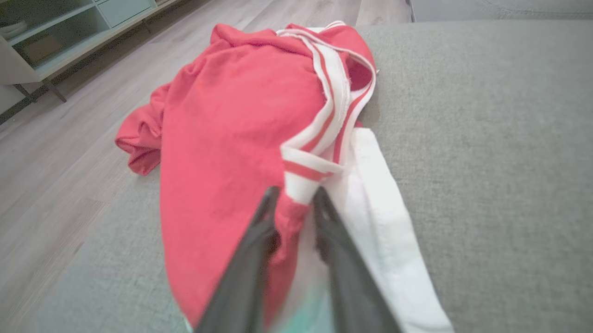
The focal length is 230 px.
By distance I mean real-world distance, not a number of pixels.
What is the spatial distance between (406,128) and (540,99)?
0.089 metres

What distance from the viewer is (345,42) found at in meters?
0.196

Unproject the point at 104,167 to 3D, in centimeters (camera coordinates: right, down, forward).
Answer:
(-71.9, -3.6, 82.3)

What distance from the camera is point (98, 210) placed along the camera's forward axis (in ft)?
2.261

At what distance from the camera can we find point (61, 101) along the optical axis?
1.267 m

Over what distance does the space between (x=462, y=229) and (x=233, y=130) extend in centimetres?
11.4

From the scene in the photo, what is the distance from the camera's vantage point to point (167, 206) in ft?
0.344

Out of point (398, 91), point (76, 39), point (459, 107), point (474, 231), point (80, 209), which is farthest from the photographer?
point (76, 39)

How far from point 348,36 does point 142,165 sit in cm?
21.1

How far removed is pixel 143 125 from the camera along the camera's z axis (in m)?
0.162

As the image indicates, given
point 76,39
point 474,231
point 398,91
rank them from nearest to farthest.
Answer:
point 474,231 → point 398,91 → point 76,39

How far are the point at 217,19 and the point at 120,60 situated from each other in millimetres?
778

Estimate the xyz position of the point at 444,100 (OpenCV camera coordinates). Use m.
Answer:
(0.101, -0.052, 0.151)

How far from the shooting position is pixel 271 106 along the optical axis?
0.379 feet

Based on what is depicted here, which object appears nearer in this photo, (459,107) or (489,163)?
(489,163)

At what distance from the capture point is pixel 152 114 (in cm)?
16.0

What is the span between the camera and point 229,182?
0.336 feet

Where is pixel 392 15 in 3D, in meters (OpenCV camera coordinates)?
(0.566, -0.953, 1.301)

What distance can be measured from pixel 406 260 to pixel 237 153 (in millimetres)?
86

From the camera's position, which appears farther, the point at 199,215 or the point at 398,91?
the point at 398,91

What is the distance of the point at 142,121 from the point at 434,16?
81.3 cm

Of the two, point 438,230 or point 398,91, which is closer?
point 438,230

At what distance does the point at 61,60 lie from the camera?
3.898 feet
